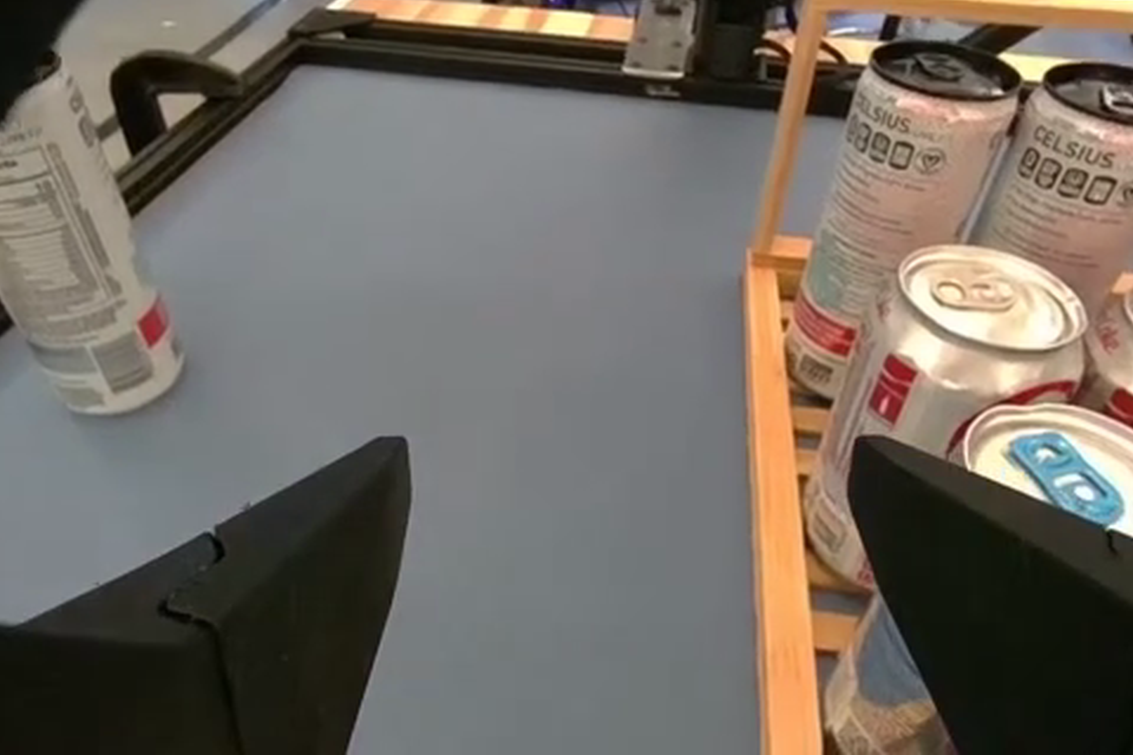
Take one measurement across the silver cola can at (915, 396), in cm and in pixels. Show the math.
Physical span ≈ 11.8 cm
Edges: (806, 501), (1047, 272)
Apparent span = √((1047 - 806)² + (501 - 272)²) = 332 px
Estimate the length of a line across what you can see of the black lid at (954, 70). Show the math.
Physical span ≈ 5.7 cm
Edges: (873, 57), (1022, 82)
Apparent span = √((1022 - 873)² + (82 - 57)²) = 151 px
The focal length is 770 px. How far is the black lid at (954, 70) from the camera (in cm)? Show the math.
Distance = focal length · physical span / apparent span = 770 · 5.7 / 151 = 29.1 cm
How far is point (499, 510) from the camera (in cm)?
33.0
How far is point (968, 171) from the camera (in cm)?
29.6
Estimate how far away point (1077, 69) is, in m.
0.30
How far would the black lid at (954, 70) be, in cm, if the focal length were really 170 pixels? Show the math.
Distance = focal length · physical span / apparent span = 170 · 5.7 / 151 = 6.4 cm
